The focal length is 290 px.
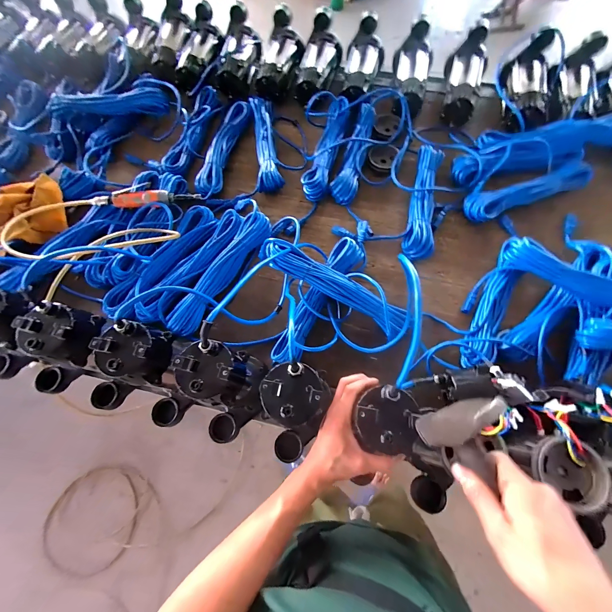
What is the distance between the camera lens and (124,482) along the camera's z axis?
130.0cm

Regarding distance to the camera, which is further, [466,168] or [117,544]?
[117,544]

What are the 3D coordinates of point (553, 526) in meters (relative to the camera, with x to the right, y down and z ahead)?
(0.202, 0.180, 0.236)

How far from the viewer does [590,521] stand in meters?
0.484

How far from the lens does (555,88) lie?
0.879m

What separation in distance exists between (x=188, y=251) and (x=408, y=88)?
78.4 cm

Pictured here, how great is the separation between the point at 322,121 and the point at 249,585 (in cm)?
109.3

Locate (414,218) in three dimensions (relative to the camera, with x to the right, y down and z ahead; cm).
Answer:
(27.3, -22.1, 73.1)

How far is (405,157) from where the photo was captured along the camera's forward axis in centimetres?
85.5

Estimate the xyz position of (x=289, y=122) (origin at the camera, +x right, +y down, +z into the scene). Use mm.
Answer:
(-55, -604, 951)

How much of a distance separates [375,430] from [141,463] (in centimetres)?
134.4

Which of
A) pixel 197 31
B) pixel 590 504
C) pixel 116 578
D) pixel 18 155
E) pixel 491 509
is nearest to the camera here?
pixel 491 509

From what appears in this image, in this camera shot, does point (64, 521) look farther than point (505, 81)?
Yes

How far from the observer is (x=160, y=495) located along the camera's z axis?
50.46 inches

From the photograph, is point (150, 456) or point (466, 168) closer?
point (466, 168)

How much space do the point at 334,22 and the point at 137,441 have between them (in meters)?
1.759

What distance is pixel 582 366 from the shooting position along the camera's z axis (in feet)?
1.874

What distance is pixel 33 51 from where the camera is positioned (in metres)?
1.031

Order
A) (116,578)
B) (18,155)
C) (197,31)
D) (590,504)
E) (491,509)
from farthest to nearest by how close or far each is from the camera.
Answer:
(116,578)
(197,31)
(18,155)
(590,504)
(491,509)

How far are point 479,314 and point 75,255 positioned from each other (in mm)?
936

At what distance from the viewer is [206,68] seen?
95.5 cm

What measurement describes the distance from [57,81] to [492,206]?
1.536m

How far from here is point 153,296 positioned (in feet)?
2.158
